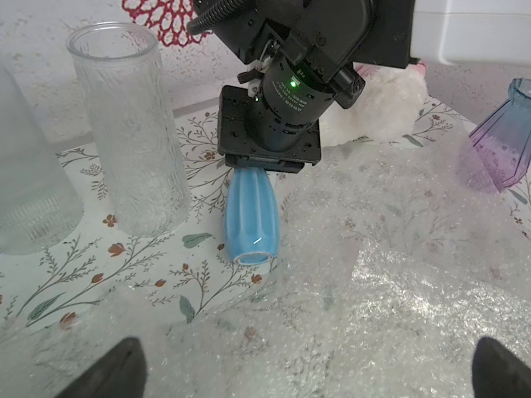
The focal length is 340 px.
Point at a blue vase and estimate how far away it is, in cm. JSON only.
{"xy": [251, 202], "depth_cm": 34.1}
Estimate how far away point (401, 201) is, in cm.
46.2
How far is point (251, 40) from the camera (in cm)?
22.2
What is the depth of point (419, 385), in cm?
30.8
